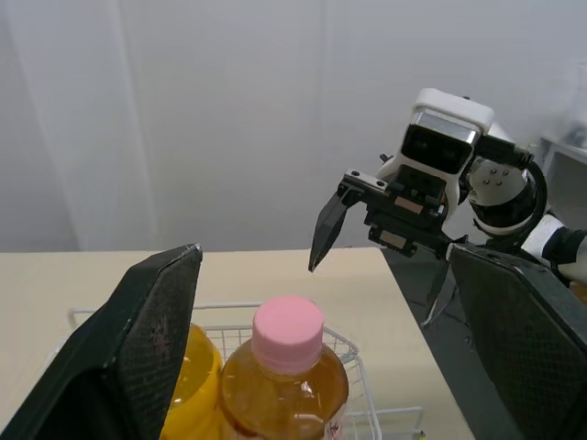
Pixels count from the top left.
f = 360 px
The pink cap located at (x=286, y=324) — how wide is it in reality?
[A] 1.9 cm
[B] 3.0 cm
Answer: B
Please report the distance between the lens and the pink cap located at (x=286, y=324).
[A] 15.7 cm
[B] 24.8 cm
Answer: A
